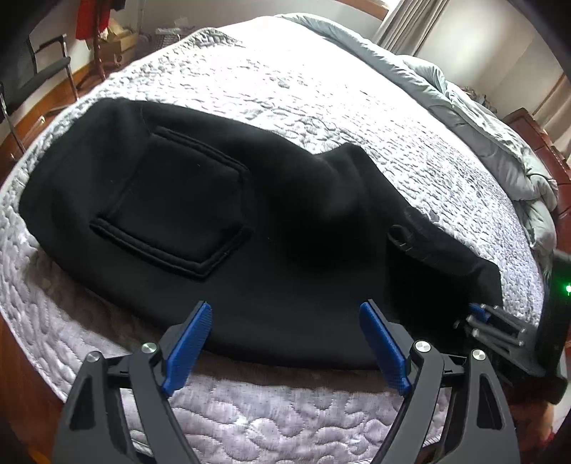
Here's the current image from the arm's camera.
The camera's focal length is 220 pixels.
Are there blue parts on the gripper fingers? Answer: Yes, at the tips
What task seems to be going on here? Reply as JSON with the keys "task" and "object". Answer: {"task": "folding or arranging clothing", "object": "dark garment"}
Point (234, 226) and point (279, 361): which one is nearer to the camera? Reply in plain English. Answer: It's point (279, 361).
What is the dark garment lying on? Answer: A quilted bed cover
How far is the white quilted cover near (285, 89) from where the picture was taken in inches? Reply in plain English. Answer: That's 12.3 inches.
